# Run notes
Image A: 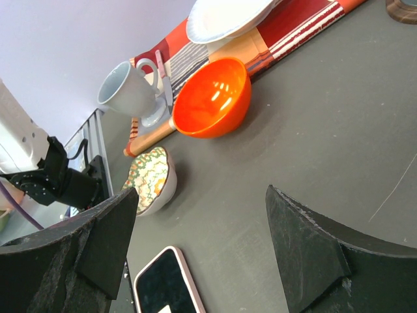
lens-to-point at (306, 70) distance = 12 inches
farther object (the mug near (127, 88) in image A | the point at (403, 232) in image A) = the mug near (127, 88) in image A
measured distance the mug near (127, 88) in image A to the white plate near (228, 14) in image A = 9 inches
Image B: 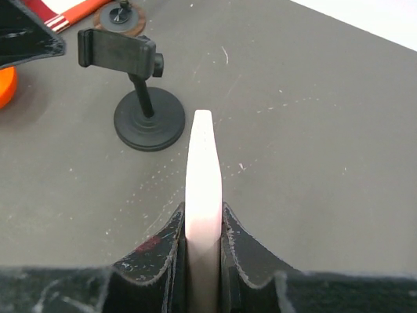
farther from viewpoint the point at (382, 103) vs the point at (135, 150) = the point at (382, 103)
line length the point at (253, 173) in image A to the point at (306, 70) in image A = 6 inches
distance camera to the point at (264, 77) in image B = 22 inches
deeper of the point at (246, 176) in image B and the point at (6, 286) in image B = the point at (246, 176) in image B
